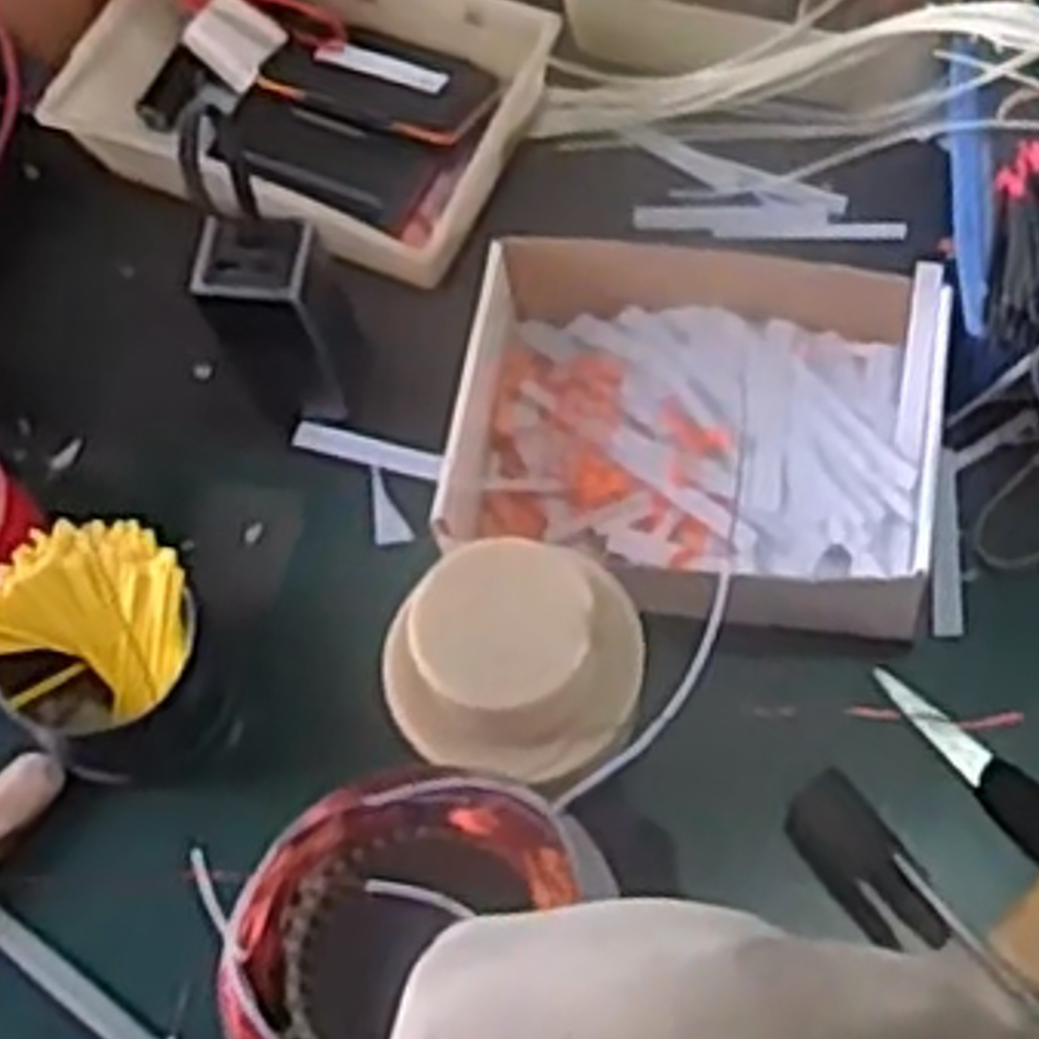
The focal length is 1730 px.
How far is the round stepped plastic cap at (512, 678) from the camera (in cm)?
75.2
